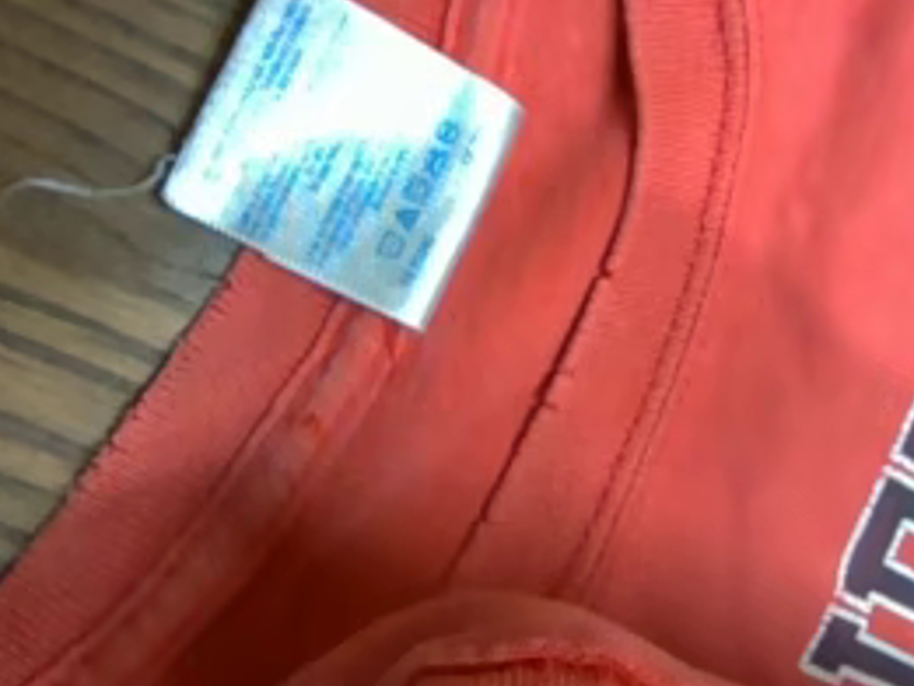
Q1. Estimate how far from the lens the small white tag is. (Unit: metres)
A1. Roughly 0.144 m

Q2. will need to grip the small white tag, how wide is it
(Unit: metres)
A2. Roughly 0.036 m

